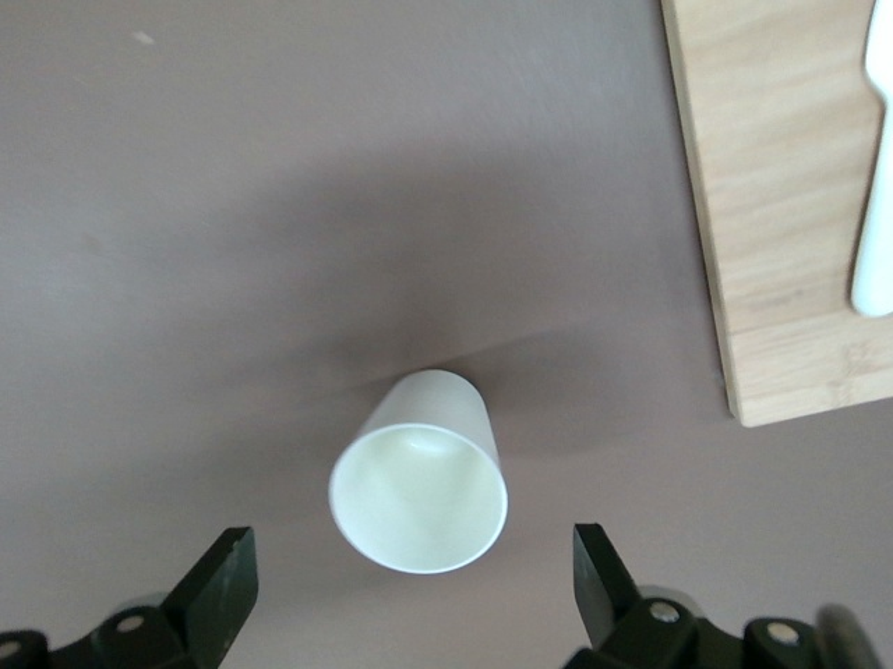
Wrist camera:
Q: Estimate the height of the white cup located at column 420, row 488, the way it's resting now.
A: Approx. 7.8 cm
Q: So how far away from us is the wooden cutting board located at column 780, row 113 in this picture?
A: Approx. 22.8 cm
